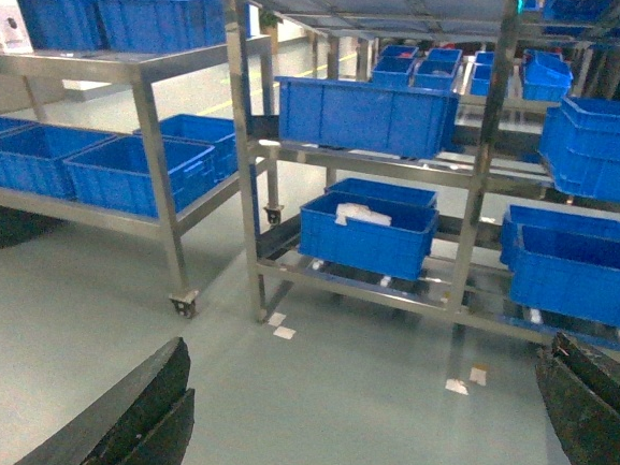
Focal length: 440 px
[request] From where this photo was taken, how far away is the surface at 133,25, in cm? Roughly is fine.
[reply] Roughly 146 centimetres.
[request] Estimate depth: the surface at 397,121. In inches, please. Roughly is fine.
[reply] Roughly 43 inches.
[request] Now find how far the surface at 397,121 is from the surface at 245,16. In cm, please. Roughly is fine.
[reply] Roughly 47 centimetres in a straight line.
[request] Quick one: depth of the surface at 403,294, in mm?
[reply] 1278 millimetres or so.
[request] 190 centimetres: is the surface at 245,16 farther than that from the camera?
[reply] No
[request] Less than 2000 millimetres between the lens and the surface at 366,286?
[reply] Yes
